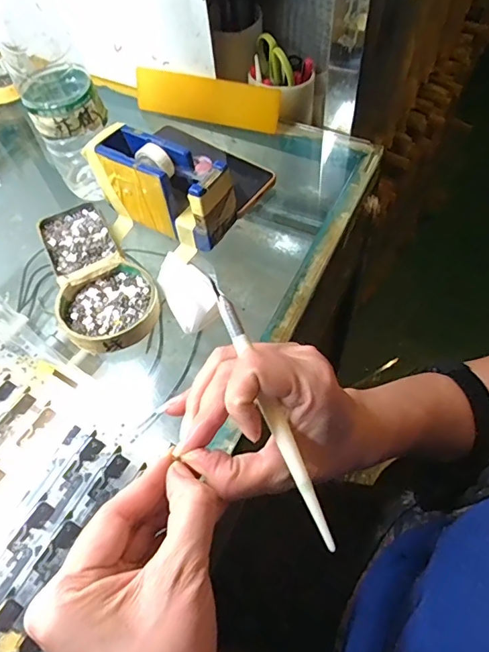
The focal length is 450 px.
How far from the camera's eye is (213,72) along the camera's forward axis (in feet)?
1.70

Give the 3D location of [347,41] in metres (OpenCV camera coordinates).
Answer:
(0.107, -0.295, 0.434)

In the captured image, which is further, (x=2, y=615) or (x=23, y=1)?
(x=23, y=1)

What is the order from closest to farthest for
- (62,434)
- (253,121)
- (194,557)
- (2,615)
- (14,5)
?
(194,557), (2,615), (62,434), (253,121), (14,5)

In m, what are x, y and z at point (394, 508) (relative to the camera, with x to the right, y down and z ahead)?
(0.167, 0.200, 0.508)

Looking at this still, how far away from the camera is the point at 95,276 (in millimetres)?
410

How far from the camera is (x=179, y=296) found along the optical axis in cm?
39.9

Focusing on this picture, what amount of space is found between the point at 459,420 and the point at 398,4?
436 millimetres

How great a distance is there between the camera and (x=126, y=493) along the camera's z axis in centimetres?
22.8

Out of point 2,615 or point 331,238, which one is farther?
point 331,238

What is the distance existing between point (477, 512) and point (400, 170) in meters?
0.85

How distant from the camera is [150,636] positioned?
0.636 feet

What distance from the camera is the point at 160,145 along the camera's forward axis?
40.2 centimetres

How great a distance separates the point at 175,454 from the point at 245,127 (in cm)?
43.0

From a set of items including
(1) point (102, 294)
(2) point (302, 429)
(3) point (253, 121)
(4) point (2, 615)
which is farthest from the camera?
(3) point (253, 121)

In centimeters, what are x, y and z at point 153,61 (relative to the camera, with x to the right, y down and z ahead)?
(-11.5, -33.7, 55.1)

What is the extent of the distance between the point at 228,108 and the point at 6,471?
1.459 ft

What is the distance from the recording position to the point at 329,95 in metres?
0.50

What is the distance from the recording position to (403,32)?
1.570 feet

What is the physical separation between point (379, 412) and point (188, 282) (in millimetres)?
199

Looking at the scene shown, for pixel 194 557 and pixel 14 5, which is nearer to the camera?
pixel 194 557

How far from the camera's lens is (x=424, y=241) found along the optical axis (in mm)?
1518

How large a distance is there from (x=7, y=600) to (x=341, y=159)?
50.0cm
